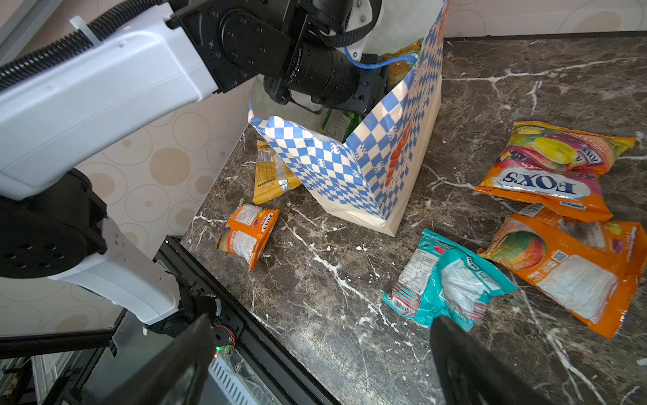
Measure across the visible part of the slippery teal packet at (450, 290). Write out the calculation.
Physical span ≈ 12.0 cm
Edges: (427, 327), (474, 253)
Span in the image = √((474 − 427)² + (327 − 253)²) = 88 px
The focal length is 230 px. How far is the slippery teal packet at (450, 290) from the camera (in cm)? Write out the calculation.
Depth = focal length × physical span ÷ span in the image = 230 × 12.0 ÷ 88 = 31.4 cm
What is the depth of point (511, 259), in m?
0.295
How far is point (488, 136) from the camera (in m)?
0.407
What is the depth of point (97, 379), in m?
0.600
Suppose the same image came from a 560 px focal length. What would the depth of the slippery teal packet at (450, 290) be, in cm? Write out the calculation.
Depth = focal length × physical span ÷ span in the image = 560 × 12.0 ÷ 88 = 76.4 cm
